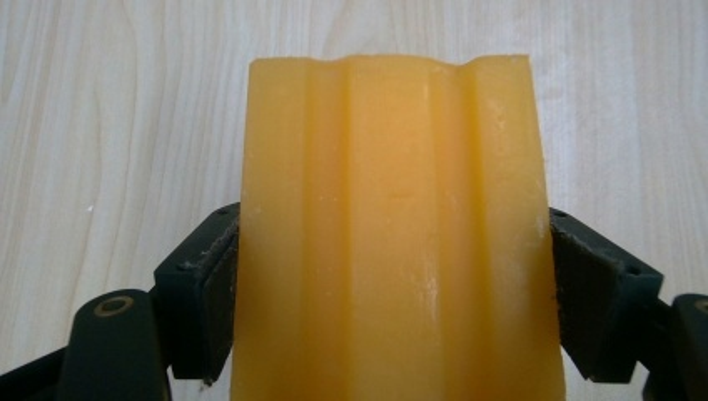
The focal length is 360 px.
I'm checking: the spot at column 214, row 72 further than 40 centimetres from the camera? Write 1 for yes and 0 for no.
0

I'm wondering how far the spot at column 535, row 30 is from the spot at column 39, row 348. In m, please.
0.284 metres

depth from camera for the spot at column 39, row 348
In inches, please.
6.6 inches from the camera.

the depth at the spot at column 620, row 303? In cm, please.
Roughly 6.4 centimetres from the viewpoint.

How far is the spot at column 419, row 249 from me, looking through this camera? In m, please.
It's about 0.071 metres away.

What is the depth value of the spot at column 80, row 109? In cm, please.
Roughly 18.5 centimetres.

